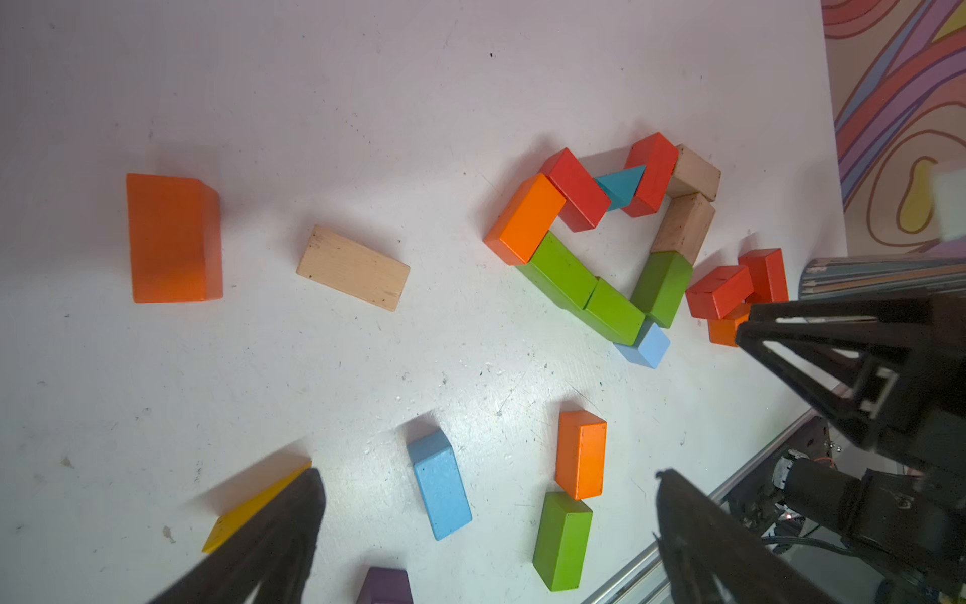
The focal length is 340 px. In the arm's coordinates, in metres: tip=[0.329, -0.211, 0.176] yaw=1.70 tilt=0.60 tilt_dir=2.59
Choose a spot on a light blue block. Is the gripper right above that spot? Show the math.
Light blue block: pixel (430, 451)
Going straight down, the gripper lands at: (396, 369)
Gap right in the picture ≈ 0.020 m
Gap up in the picture ≈ -0.050 m
Picture right, in the arm's axes = (cos(yaw), sin(yaw)) = (cos(1.70), sin(1.70)) = (-0.129, 0.992)
Picture up, in the arm's axes = (-sin(yaw), cos(yaw)) = (-0.992, -0.129)
Move = gap right · picture right + gap up · picture up = 0.020 · (-0.129, 0.992) + (-0.050) · (-0.992, -0.129) = (0.047, 0.026) m
Target = tip + move = (0.329, -0.211) + (0.047, 0.026) = (0.376, -0.185) m
Distance to move = √(0.047² + 0.026²) = 0.054 m
Lined up (within 0.02 m)? 0.054 ≥ 0.02, so no
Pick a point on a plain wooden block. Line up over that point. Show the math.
Plain wooden block: pixel (340, 262)
Going straight down, the gripper lands at: (396, 369)
Gap right in the picture ≈ -0.037 m
Gap up in the picture ≈ 0.068 m
Picture right, in the arm's axes = (cos(yaw), sin(yaw)) = (cos(1.70), sin(1.70)) = (-0.129, 0.992)
Picture up, in the arm's axes = (-sin(yaw), cos(yaw)) = (-0.992, -0.129)
Move = gap right · picture right + gap up · picture up = -0.037 · (-0.129, 0.992) + 0.068 · (-0.992, -0.129) = (-0.063, -0.045) m
Target = tip + move = (0.329, -0.211) + (-0.063, -0.045) = (0.266, -0.256) m
Distance to move = √((-0.063)² + (-0.045)²) = 0.077 m
Lined up already (within 0.02 m)? 0.077 ≥ 0.02, so no
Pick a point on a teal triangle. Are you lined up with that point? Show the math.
Teal triangle: pixel (619, 183)
Going straight down, the gripper lands at: (396, 369)
Gap right in the picture ≈ 0.173 m
Gap up in the picture ≈ 0.135 m
Picture right, in the arm's axes = (cos(yaw), sin(yaw)) = (cos(1.70), sin(1.70)) = (-0.129, 0.992)
Picture up, in the arm's axes = (-sin(yaw), cos(yaw)) = (-0.992, -0.129)
Move = gap right · picture right + gap up · picture up = 0.173 · (-0.129, 0.992) + 0.135 · (-0.992, -0.129) = (-0.156, 0.154) m
Target = tip + move = (0.329, -0.211) + (-0.156, 0.154) = (0.173, -0.057) m
Distance to move = √((-0.156)² + 0.154²) = 0.219 m
Lined up (within 0.02 m)? 0.219 ≥ 0.02, so no
